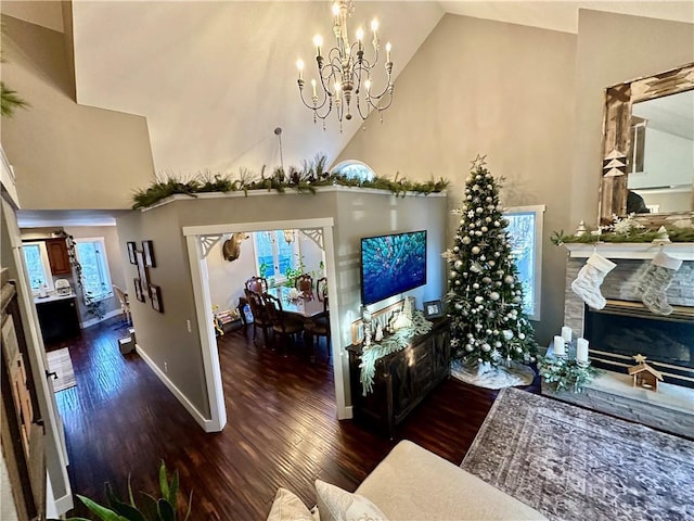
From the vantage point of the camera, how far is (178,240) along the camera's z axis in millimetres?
2865

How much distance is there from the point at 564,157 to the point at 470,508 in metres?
3.99

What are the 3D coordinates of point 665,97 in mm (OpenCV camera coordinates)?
(3032, -1555, 2777)

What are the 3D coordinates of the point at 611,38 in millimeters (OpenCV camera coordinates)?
(2694, -2263, 2975)

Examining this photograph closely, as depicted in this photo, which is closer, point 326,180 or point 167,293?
point 326,180

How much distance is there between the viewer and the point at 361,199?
3170 mm

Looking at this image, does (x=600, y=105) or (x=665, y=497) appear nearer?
(x=665, y=497)

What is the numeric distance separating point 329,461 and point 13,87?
15.7ft

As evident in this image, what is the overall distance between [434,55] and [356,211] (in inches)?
131

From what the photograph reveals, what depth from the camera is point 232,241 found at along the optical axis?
6219 millimetres

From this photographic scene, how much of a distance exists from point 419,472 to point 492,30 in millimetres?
5218

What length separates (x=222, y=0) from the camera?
9.78 ft

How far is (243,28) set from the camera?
3.33 m

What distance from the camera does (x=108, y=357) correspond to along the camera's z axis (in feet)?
17.1

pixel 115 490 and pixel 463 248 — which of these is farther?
pixel 463 248

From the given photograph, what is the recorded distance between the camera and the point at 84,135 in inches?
131

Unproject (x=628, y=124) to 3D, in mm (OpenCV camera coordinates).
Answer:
(2883, -1394, 2986)

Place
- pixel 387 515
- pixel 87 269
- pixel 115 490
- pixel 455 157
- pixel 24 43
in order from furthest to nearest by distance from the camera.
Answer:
pixel 87 269 > pixel 455 157 > pixel 24 43 > pixel 115 490 > pixel 387 515

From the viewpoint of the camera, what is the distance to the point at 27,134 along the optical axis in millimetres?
2990

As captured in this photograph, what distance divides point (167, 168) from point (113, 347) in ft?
12.9

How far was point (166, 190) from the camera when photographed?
2.74m

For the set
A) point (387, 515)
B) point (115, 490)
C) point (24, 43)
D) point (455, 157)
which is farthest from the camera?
point (455, 157)

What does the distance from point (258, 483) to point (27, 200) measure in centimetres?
362
